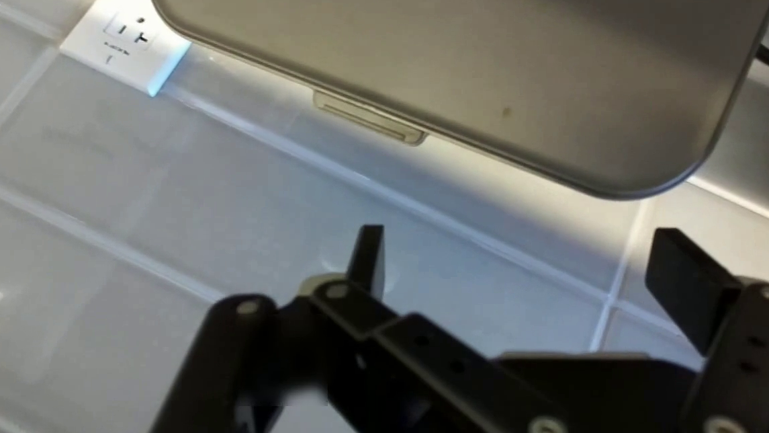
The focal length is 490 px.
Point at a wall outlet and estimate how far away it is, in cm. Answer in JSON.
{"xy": [121, 40], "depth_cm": 32.6}
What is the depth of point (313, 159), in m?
0.320
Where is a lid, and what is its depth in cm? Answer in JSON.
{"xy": [563, 57], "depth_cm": 17.4}
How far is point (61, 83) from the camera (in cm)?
31.8
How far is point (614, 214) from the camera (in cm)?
33.2
